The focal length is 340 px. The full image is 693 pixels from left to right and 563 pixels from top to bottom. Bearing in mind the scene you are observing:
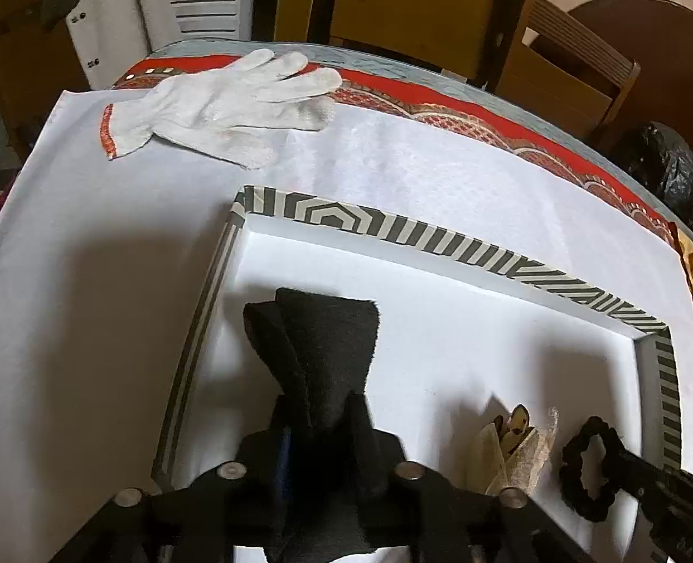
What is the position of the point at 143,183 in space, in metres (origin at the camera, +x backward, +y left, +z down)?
(-0.182, 0.125, -0.065)

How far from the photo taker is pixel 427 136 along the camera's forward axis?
0.261 metres

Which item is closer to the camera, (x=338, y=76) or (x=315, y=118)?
(x=315, y=118)

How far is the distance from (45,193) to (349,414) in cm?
24.3

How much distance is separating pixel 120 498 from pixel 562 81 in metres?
0.908

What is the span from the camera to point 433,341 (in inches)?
6.70

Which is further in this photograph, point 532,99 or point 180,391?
point 532,99

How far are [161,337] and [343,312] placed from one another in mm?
88

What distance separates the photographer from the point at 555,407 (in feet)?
0.553

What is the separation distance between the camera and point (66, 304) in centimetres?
13.8

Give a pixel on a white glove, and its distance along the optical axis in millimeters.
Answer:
(222,105), 217 millimeters

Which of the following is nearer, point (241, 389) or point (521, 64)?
point (241, 389)

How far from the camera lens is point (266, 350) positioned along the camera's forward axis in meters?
0.123

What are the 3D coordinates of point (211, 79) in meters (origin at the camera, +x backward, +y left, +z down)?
(-0.228, 0.105, -0.168)

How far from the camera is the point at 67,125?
194 mm

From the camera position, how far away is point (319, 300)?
132 mm

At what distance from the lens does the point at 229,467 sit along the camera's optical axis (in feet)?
0.243

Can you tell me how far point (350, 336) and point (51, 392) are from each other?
0.150m
